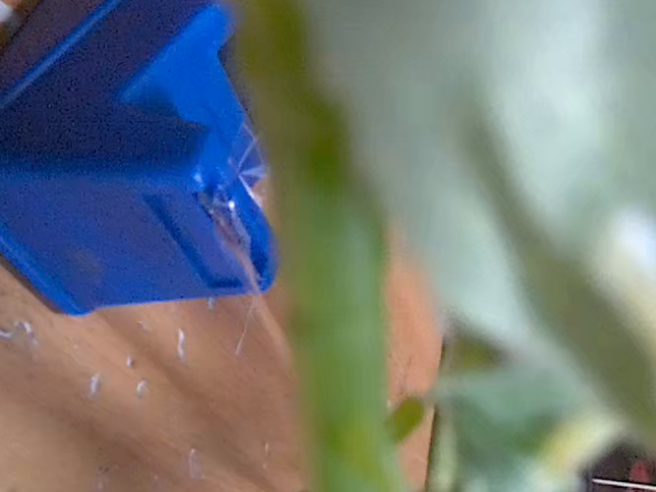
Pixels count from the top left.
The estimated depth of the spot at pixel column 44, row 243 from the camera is 157 millimeters.
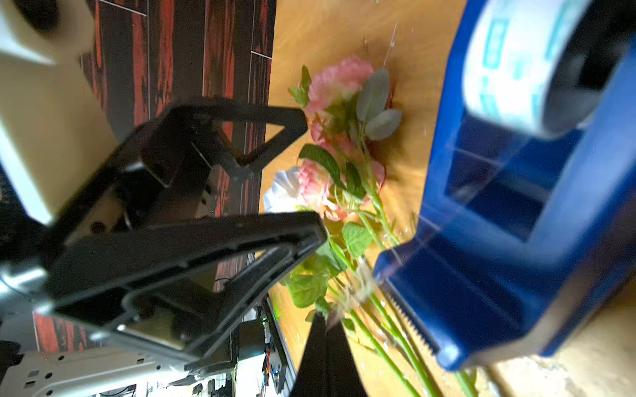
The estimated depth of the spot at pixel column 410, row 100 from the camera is 163 millimeters.
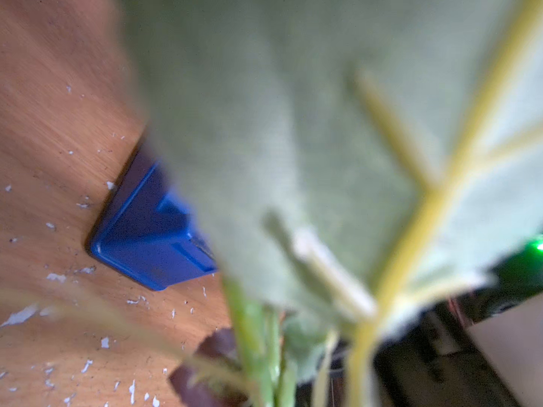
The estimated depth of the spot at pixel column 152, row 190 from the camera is 155 millimeters.
